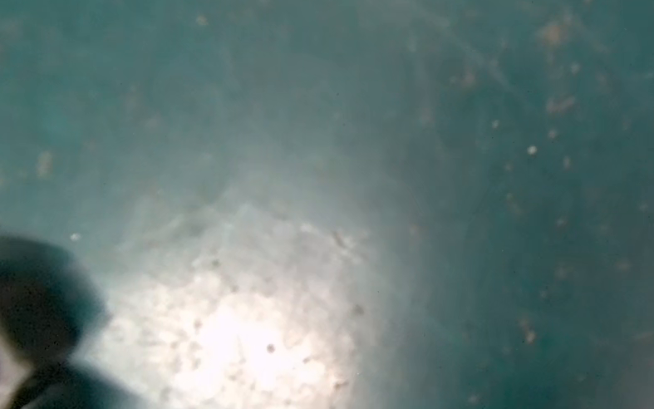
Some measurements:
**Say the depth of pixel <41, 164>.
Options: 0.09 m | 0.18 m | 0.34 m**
0.09 m

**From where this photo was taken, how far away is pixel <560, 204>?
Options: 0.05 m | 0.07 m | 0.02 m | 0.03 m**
0.07 m

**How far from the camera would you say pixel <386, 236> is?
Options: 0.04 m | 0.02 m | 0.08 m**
0.08 m

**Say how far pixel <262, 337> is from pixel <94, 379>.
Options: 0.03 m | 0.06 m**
0.03 m

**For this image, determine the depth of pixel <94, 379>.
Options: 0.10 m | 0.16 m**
0.10 m

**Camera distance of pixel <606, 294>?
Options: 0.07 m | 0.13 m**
0.07 m

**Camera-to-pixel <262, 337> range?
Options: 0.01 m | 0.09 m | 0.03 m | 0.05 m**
0.09 m

